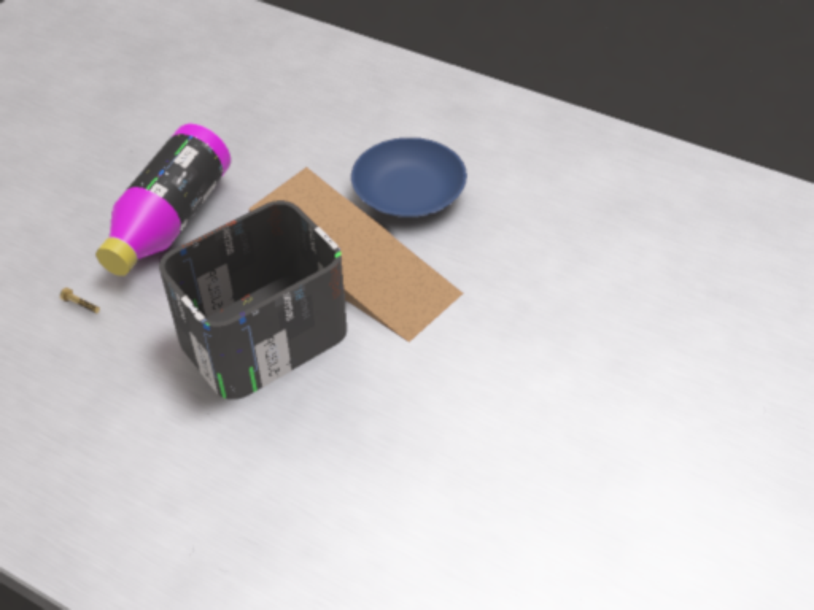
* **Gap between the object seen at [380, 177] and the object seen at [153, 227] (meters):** 0.11
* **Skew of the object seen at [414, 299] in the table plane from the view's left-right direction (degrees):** 41
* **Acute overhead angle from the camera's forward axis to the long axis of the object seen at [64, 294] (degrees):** 58
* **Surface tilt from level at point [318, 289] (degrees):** 90
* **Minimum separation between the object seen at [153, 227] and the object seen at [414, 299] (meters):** 0.05
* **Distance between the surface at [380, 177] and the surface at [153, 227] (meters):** 0.21
